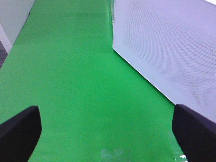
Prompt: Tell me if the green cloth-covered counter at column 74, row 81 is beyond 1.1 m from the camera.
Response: No

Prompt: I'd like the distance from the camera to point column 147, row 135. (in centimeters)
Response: 35.7 cm

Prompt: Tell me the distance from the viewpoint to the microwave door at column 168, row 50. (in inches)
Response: 13.6 in

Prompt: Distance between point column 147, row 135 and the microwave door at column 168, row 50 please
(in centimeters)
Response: 18.3 cm

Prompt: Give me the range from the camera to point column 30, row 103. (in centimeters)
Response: 41.4 cm

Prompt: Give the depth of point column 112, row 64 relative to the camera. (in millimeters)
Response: 502 mm

